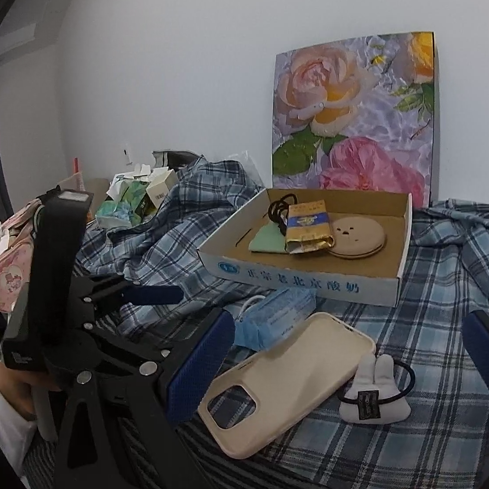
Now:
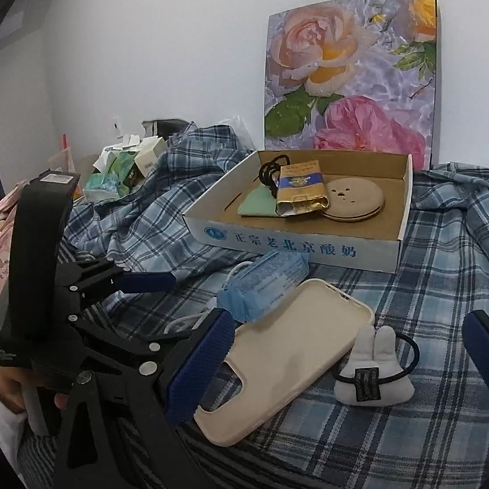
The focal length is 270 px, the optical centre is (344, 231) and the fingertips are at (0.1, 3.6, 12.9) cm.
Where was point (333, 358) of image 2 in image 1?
[338, 382]
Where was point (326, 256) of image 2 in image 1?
[332, 292]
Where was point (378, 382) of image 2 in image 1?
[378, 402]
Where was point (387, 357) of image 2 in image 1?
[386, 381]
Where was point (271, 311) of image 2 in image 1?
[282, 341]
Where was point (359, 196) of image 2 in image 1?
[363, 234]
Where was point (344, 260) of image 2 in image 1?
[348, 295]
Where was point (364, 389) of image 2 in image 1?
[366, 409]
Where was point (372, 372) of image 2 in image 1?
[373, 394]
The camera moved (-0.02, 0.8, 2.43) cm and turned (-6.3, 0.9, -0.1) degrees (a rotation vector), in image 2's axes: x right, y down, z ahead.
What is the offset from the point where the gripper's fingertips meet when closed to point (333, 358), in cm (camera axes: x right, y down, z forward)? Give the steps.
Match in image 1: (338, 382)
Lens distortion: too large to triangulate
Depth ≈ 16.6 cm
Right of the camera ≈ -0.7 cm
Down from the camera ≈ 8.4 cm
From the fingertips = (right, down, depth) - fingertips = (-0.7, 8.4, 16.6) - (0.1, 3.6, 12.9) = (-0.8, 4.8, 3.7) cm
If I closed now, would that point be between the fingertips? no
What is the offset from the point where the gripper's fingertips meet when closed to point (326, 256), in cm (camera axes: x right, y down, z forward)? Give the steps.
Match in image 1: (332, 292)
Lens distortion: small
Corrected for the turn = (332, 292) rotated by (6.3, -0.9, 0.1) degrees = (328, 261)
Parallax in y = 261 - 256 = 5 px, too small to triangulate
Depth ≈ 24.2 cm
Right of the camera = (x - centre x) * depth / focal length = (326 - 344) * 24.2 / 270 = -1.6 cm
Down from the camera = (y - centre y) * depth / focal length = (256 - 231) * 24.2 / 270 = 2.2 cm
From the fingertips = (right, down, depth) - fingertips = (-1.6, 2.2, 24.2) - (0.1, 3.6, 12.9) = (-1.7, -1.4, 11.3) cm
If I closed now, would that point be between the fingertips? no
